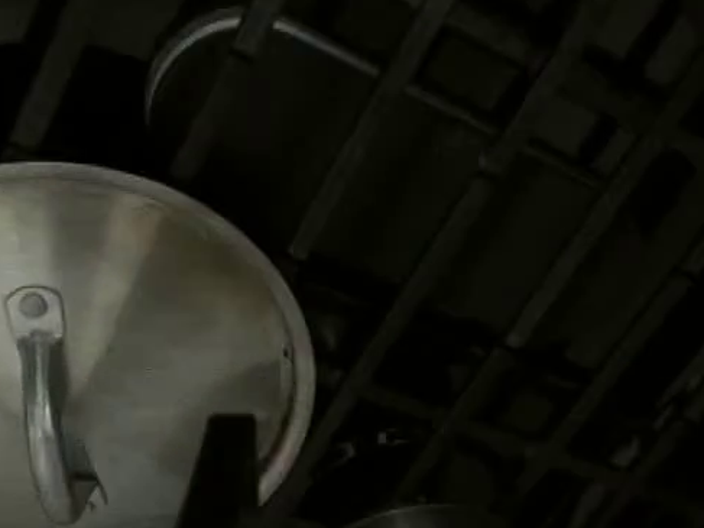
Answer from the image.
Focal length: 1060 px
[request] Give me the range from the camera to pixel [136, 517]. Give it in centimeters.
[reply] 42.7 cm
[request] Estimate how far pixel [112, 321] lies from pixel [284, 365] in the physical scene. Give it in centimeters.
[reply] 7.0 cm
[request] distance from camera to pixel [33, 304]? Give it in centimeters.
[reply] 36.8 cm
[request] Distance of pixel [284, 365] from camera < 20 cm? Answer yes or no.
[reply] no
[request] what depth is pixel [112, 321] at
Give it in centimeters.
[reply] 38.1 cm
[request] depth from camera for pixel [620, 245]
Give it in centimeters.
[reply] 43.3 cm
